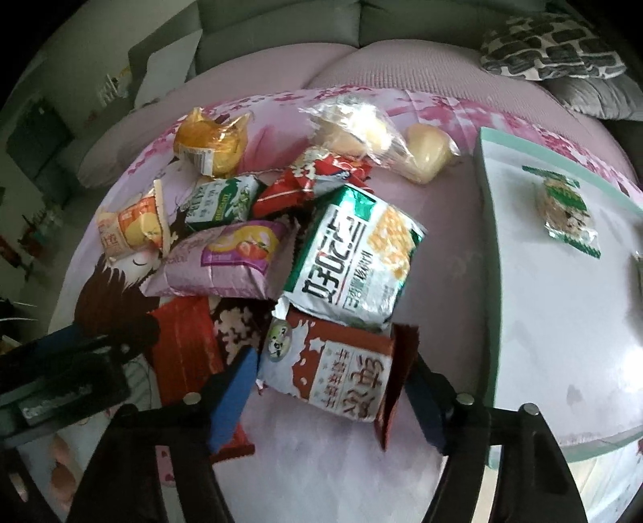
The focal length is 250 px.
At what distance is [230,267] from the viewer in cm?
12.1

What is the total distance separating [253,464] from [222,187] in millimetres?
191

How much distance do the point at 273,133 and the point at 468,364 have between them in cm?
27.1

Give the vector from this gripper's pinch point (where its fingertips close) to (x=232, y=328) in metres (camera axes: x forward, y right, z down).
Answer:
(0.019, -0.061, -0.008)

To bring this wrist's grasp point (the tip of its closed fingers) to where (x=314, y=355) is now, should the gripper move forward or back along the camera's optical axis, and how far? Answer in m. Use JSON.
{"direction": "back", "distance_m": 0.021}

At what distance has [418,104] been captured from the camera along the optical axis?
0.725ft

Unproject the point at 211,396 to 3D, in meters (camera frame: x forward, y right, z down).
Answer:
(0.073, -0.040, 0.039)

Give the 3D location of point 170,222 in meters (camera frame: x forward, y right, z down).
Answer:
(0.201, -0.151, -0.060)

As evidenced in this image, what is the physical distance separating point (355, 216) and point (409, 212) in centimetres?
6.7

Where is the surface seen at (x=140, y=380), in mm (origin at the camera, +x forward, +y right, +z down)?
(140, -142, 74)

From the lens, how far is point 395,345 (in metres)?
0.102

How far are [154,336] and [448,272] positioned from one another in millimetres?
177

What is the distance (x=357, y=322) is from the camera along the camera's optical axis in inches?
4.45

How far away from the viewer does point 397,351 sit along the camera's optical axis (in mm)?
101

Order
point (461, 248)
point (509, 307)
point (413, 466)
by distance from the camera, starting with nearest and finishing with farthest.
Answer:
1. point (413, 466)
2. point (509, 307)
3. point (461, 248)

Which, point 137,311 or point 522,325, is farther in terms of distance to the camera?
point 137,311

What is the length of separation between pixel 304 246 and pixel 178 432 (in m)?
0.091

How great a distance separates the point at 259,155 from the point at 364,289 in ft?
0.604

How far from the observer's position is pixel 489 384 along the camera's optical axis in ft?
0.290

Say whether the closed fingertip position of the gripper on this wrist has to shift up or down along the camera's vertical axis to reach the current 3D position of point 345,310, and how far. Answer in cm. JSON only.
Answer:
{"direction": "up", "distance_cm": 2.5}

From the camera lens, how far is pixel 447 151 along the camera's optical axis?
0.145 meters

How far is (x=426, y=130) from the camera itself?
146 mm

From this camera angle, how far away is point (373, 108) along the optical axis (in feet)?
0.415

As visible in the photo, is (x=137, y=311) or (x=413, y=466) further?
(x=137, y=311)

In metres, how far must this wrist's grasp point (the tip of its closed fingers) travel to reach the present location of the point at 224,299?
0.080

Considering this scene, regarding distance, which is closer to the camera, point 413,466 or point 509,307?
point 413,466

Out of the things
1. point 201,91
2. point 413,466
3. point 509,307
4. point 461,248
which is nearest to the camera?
point 413,466
